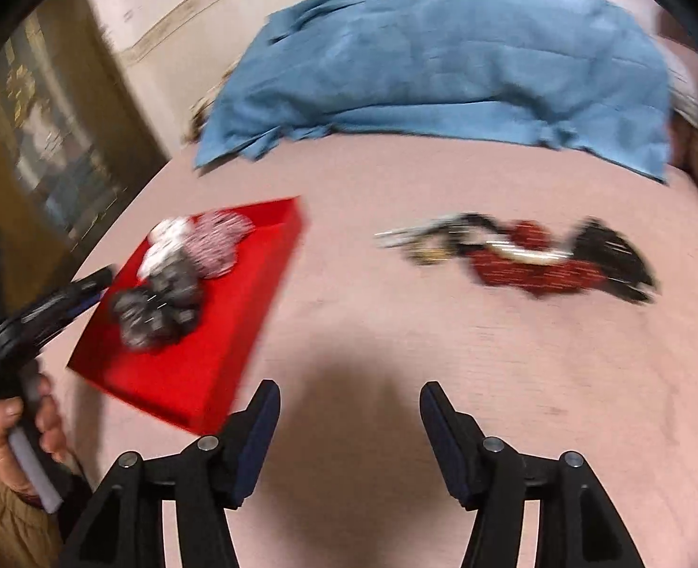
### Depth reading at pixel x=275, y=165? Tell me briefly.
I'd estimate 44.3 cm.

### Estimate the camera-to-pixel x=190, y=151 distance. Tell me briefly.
Roughly 68.1 cm from the viewpoint.

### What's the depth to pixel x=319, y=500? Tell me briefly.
Somewhere near 12.9 cm.

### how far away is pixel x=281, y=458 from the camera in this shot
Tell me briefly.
Around 15.0 cm.

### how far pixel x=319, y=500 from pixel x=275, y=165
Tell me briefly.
It comes to 45.8 cm.

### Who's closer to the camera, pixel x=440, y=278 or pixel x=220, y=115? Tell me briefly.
That's pixel x=440, y=278.

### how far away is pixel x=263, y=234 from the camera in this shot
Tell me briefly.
Roughly 30.6 cm.

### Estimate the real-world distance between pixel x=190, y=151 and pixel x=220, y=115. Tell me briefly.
Somewhere around 21.4 cm.

